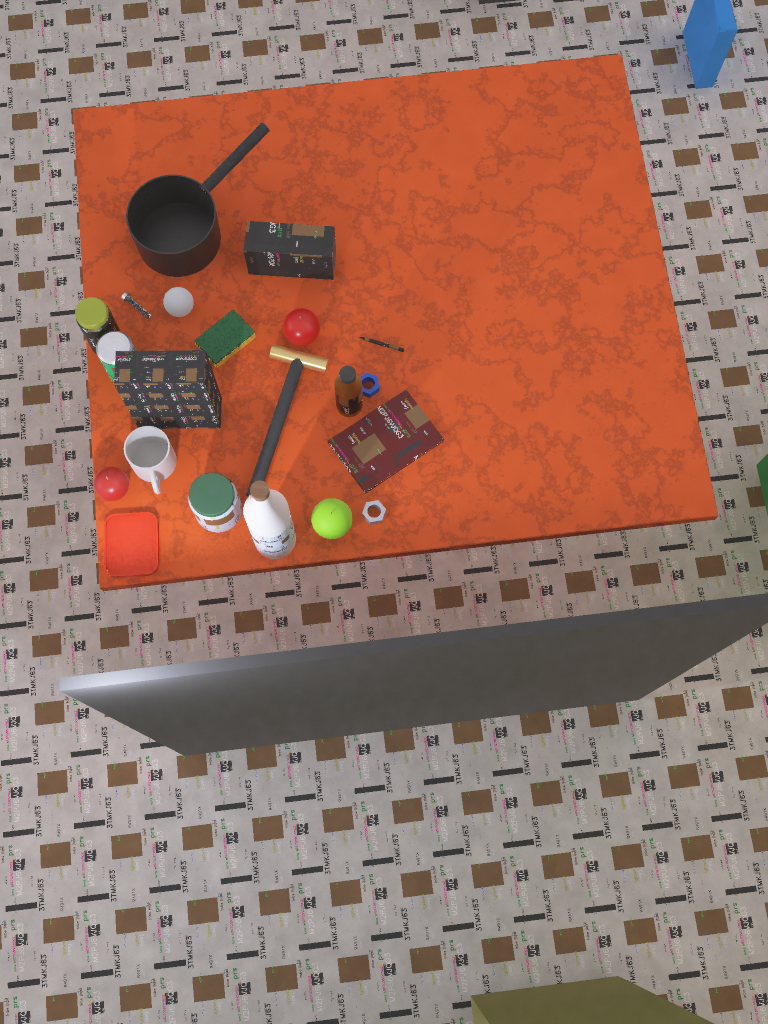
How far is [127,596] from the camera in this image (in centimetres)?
306.6

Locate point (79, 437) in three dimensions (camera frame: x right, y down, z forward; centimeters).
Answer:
(-82.4, -20.2, 318.9)

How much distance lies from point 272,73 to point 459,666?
86.53 inches

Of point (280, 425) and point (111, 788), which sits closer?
point (280, 425)

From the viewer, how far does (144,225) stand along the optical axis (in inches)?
91.52

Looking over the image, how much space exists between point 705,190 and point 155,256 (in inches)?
73.31

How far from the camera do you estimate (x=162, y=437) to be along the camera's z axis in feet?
7.094

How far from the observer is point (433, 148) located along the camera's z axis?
2.382m

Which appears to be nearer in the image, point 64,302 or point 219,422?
point 219,422

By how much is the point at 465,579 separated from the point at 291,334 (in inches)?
42.65

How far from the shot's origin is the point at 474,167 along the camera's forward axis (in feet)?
7.776

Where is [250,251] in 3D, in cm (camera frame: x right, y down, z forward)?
(-25.1, -48.9, 221.1)

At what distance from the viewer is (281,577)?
3083 millimetres

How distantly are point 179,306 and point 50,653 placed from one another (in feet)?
3.909

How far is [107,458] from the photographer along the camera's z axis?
219.2 centimetres

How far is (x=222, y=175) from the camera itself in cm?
225.2

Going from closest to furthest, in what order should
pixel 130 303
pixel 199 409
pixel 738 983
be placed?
pixel 199 409 → pixel 130 303 → pixel 738 983
